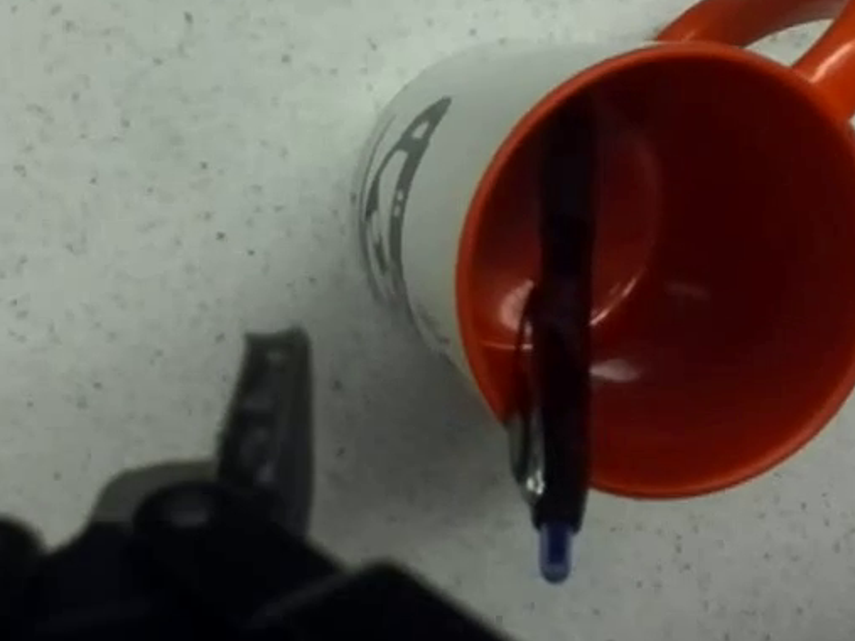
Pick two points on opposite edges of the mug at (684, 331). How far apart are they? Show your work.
True span ≈ 8.4 cm
Edges: (606, 44), (727, 487)
Span in pixels = √((727 - 606)² + (487 - 44)²) = 459 px
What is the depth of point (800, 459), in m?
0.341
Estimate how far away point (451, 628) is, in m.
0.092
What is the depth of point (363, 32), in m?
0.301
